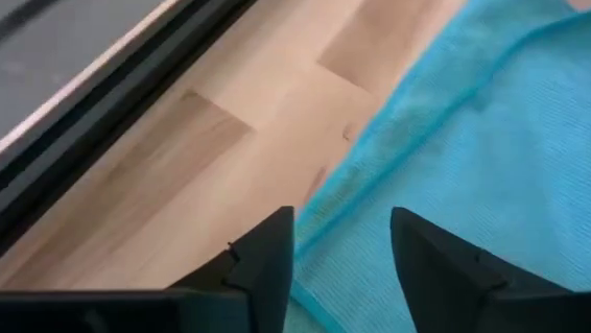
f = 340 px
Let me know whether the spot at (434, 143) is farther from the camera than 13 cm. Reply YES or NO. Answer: YES
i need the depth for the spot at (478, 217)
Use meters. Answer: 0.16 m
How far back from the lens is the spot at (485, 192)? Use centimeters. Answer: 17 cm
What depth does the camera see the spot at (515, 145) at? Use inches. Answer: 7 in
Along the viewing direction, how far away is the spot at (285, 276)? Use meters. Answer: 0.09 m
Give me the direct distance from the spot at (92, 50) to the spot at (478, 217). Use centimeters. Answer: 21 cm
